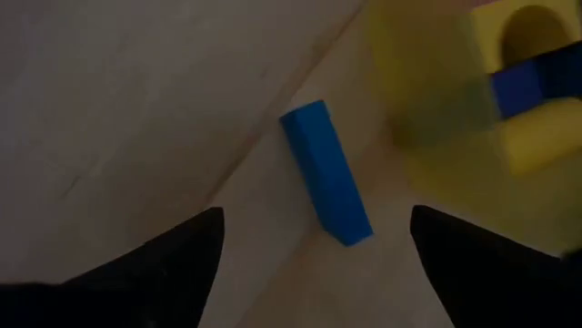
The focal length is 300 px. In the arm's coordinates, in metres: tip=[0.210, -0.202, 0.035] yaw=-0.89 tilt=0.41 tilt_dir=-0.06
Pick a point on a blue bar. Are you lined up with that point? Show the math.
Blue bar: pixel (326, 173)
Spot straight below the gripper: (291, 200)
Error right in the picture ≈ 0.007 m
Error up in the picture ≈ 0.016 m
Picture right, in the arm's axes = (cos(yaw), sin(yaw)) = (cos(-0.89), sin(-0.89)) = (0.629, -0.777)
Picture up, in the arm's axes = (-sin(yaw), cos(yaw)) = (0.777, 0.629)
Move = error right · picture right + error up · picture up = 0.007 · (0.629, -0.777) + 0.016 · (0.777, 0.629) = (0.017, 0.005) m
Target = tip + move = (0.210, -0.202) + (0.017, 0.005) = (0.227, -0.197) m
Length of the move = √(0.017² + 0.005²) = 0.018 m
Lined up (within 0.02 m)? 0.018 < 0.02, so yes
